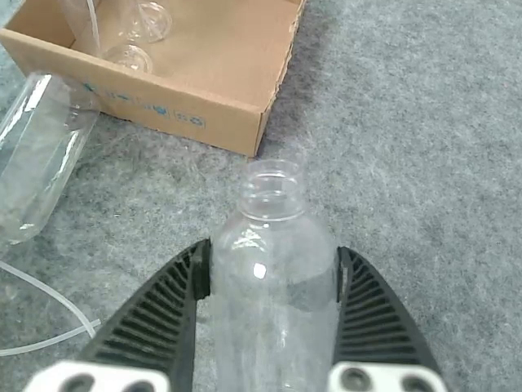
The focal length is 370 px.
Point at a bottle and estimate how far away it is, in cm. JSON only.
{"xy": [273, 310], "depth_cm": 13.4}
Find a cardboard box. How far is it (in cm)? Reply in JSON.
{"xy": [205, 110], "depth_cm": 21.3}
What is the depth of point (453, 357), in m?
0.213
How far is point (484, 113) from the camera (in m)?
0.280
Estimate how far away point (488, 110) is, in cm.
28.2
